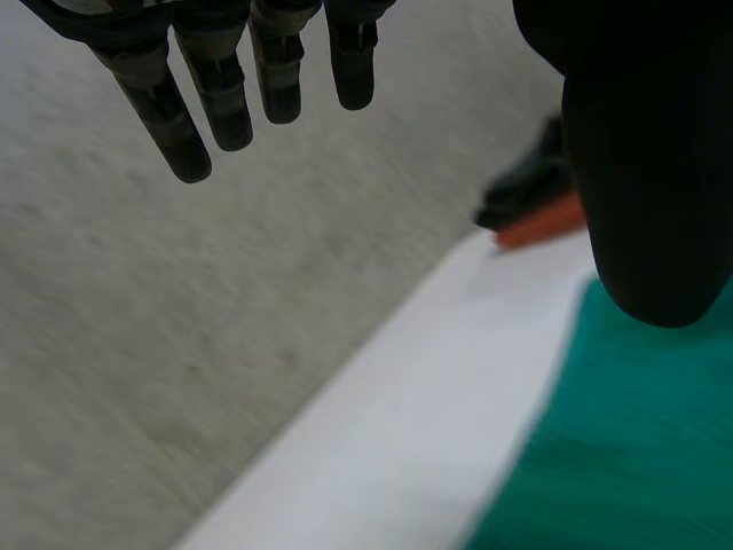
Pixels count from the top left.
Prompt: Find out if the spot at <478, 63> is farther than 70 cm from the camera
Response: yep

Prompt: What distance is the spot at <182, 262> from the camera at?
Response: 61.6 cm.

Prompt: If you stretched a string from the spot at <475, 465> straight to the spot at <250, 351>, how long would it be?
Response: Just about 41.3 cm.

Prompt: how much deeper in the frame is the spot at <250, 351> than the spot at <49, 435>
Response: Depth difference is 14.4 cm.

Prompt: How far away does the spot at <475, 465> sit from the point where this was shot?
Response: It's roughly 29.9 cm from the lens.

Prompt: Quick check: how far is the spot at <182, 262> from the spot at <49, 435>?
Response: Best guess: 25.1 cm.

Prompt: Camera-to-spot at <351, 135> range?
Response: About 83.9 cm.

